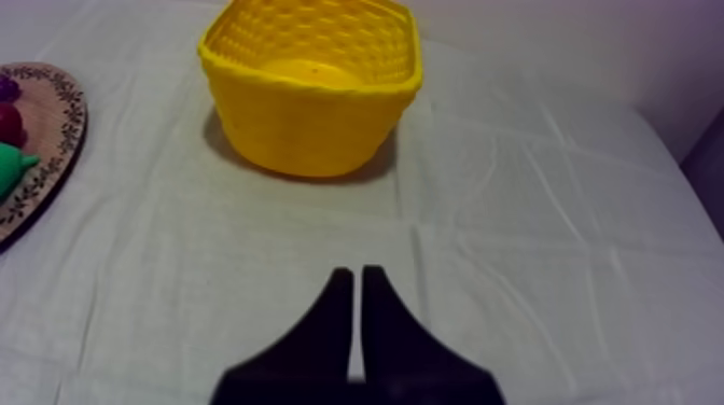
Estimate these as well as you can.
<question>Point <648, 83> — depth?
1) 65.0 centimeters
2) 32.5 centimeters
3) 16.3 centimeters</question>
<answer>1) 65.0 centimeters</answer>
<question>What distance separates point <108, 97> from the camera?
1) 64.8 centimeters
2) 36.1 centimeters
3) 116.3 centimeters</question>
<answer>2) 36.1 centimeters</answer>
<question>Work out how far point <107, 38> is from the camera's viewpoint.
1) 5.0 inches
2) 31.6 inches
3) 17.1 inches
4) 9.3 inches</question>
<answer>3) 17.1 inches</answer>
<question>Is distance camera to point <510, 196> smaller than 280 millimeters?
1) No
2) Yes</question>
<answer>1) No</answer>
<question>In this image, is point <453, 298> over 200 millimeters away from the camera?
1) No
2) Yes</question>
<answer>2) Yes</answer>
